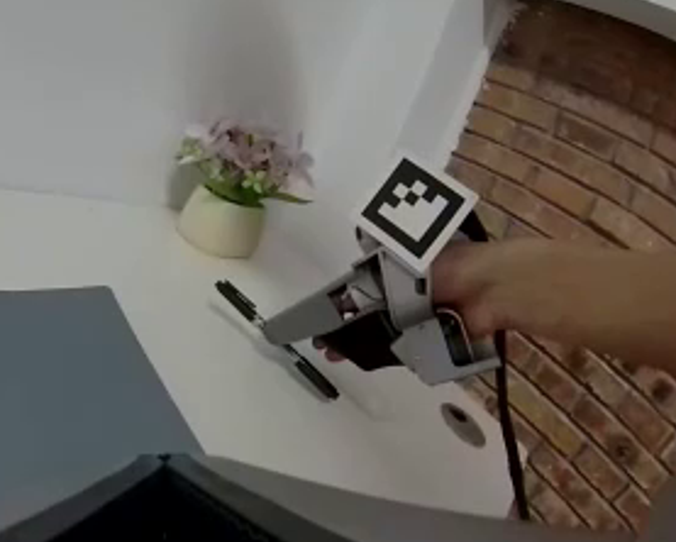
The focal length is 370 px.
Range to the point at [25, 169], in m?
Roughly 0.346 metres
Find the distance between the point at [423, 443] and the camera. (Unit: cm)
Roughly 37.7 centimetres
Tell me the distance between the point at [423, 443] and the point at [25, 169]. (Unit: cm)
Roughly 57.1 centimetres
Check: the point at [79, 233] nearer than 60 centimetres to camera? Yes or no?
Yes
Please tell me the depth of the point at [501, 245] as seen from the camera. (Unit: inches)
Roughly 11.2 inches
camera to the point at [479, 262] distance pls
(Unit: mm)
Roughly 277 millimetres
